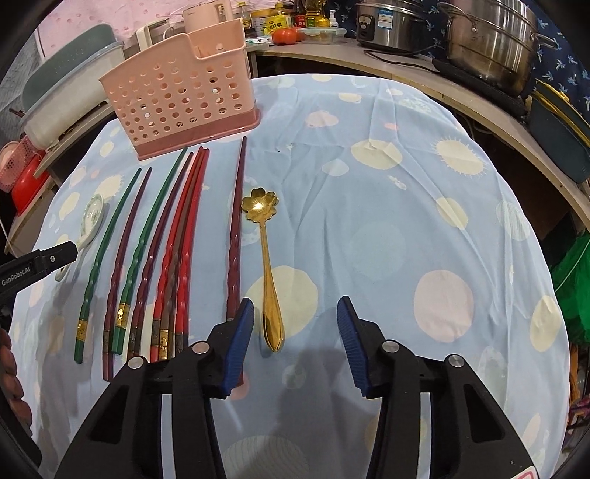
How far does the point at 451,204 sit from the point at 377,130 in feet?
0.398

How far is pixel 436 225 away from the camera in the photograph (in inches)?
5.94

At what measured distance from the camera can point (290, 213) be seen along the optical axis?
169mm

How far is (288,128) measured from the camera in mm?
238

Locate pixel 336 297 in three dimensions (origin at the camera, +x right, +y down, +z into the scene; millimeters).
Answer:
(24, 29, 133)

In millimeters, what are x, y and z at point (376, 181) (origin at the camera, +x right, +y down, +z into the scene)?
(66, -55, 177)

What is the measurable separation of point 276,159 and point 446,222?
0.161m

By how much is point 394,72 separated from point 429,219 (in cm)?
40.7

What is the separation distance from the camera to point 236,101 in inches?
8.57

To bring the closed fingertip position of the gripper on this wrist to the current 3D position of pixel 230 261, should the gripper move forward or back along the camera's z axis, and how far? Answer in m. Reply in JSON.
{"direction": "forward", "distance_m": 0.021}

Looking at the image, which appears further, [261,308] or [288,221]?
[288,221]

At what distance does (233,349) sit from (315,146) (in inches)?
7.75

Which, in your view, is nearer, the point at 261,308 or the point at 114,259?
the point at 261,308

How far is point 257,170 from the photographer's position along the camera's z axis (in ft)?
0.657

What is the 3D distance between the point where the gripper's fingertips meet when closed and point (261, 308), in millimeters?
22

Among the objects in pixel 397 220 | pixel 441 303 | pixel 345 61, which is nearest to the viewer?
pixel 441 303

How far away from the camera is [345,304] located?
0.365ft

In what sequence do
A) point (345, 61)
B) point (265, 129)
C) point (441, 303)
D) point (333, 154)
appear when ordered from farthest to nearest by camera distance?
point (345, 61)
point (265, 129)
point (333, 154)
point (441, 303)

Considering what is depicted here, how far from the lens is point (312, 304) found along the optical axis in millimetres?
132

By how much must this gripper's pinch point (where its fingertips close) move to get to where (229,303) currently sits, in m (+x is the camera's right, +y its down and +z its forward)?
(-0.042, -0.003, 0.003)

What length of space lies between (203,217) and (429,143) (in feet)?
0.812

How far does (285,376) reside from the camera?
111 millimetres

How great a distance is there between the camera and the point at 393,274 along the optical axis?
0.136 metres

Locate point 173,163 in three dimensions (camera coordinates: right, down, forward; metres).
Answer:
(-0.146, -0.100, 0.229)

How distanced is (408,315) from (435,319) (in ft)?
0.062

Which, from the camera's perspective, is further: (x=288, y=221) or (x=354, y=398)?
(x=288, y=221)

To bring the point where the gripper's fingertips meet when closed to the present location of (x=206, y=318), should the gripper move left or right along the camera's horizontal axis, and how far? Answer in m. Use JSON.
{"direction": "left", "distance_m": 0.058}
